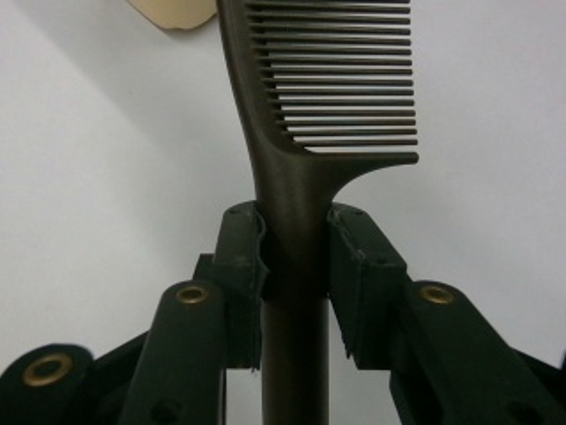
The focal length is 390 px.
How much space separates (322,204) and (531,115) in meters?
0.177

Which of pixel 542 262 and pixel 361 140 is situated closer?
pixel 361 140

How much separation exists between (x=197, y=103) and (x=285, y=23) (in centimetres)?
12.4

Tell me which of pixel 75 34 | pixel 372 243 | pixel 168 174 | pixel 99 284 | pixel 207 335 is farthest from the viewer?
pixel 75 34

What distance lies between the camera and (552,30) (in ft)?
0.753

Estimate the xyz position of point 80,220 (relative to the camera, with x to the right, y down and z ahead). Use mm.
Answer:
(-94, 4, 173)

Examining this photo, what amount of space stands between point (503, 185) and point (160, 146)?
0.170 metres

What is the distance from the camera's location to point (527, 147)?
0.200 meters

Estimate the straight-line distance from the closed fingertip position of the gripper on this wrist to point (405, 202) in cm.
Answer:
9.3

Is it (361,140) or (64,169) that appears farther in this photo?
(64,169)

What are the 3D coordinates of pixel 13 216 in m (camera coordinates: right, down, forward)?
(-0.126, 0.002, 0.172)

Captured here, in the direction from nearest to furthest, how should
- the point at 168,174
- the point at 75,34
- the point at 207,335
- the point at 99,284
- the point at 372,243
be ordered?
1. the point at 207,335
2. the point at 372,243
3. the point at 99,284
4. the point at 168,174
5. the point at 75,34

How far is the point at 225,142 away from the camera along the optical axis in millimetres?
192

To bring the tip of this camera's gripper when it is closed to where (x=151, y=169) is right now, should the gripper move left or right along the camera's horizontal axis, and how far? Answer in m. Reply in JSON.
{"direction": "left", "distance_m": 0.067}

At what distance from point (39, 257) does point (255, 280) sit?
0.140 meters

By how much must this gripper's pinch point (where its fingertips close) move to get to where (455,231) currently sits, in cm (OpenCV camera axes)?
(7.7, 0.2, 6.9)

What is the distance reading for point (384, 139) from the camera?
3.58 inches

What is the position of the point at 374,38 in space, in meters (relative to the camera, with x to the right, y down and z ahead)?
(0.021, -0.041, 0.091)

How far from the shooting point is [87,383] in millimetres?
56

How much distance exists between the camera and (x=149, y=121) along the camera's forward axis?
0.194 metres

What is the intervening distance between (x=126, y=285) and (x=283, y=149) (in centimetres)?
11.3

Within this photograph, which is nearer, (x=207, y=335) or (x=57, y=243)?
(x=207, y=335)

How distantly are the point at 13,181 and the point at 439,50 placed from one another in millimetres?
235

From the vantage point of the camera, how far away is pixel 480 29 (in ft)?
0.747

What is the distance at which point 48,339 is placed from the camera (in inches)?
6.06

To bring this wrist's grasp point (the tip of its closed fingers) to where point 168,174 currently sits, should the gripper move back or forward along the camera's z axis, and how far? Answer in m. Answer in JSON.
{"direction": "forward", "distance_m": 0.071}

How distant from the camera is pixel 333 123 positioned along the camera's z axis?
0.289ft
